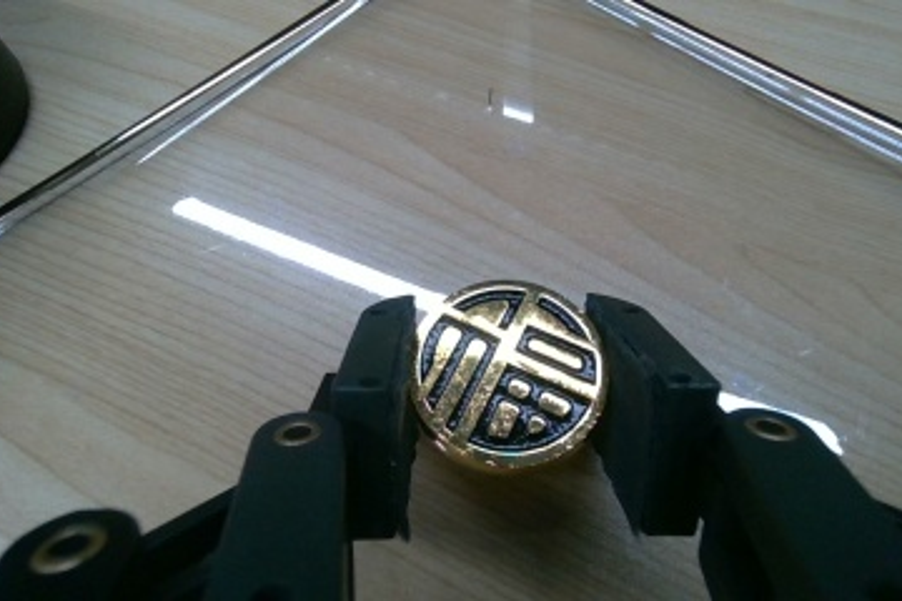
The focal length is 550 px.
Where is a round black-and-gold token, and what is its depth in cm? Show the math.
Location: (507, 374)
Endpoints: (511, 281), (511, 469)
Size in the image = 469 − 281 = 188 px
Physical size ≈ 3.1 cm
Distance = focal length × physical size ÷ size in the image = 550 × 3.1 ÷ 188 = 9.1 cm
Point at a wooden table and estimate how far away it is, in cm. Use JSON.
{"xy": [36, 376], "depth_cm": 11.9}
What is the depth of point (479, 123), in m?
0.154
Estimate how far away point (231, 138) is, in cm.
15.1
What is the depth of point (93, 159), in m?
0.148
